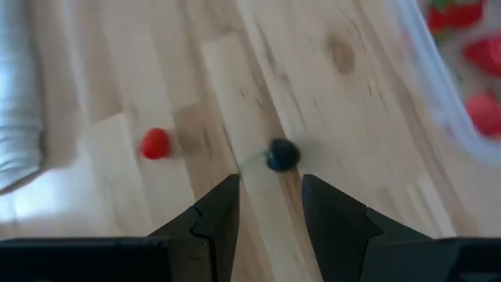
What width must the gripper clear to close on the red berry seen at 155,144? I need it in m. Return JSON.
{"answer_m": 0.023}
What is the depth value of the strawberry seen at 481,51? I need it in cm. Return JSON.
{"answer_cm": 17.7}
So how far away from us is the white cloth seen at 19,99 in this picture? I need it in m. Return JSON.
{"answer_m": 0.231}
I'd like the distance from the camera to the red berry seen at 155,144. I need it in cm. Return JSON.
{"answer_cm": 20.9}
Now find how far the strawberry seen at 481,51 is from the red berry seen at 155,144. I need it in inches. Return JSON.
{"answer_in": 9.9}
